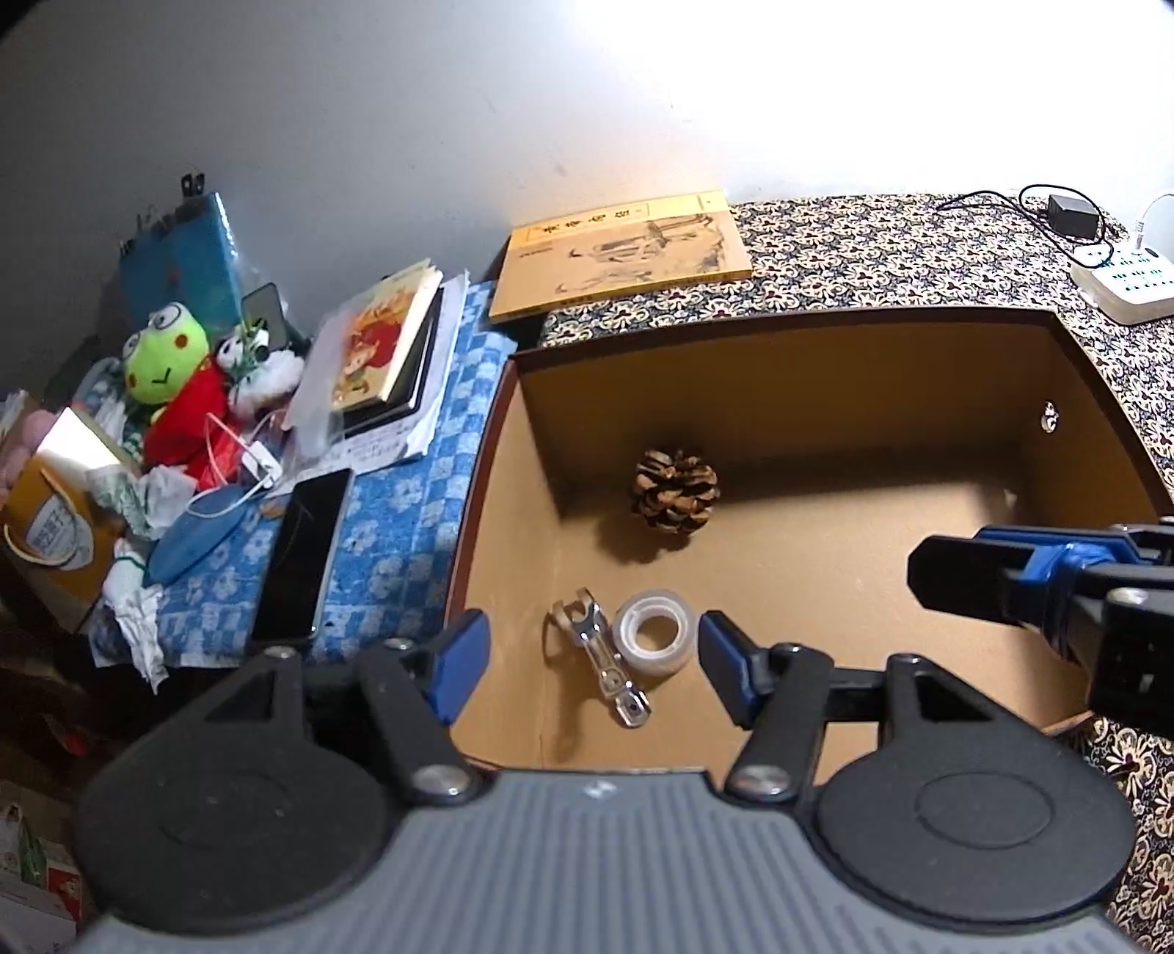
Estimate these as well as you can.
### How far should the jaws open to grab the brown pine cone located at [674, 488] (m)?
~0.048 m

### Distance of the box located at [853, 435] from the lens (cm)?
~31.7 cm

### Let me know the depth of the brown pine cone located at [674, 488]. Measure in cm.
~30.5 cm

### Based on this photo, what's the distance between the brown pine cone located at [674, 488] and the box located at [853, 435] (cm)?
~12.2 cm

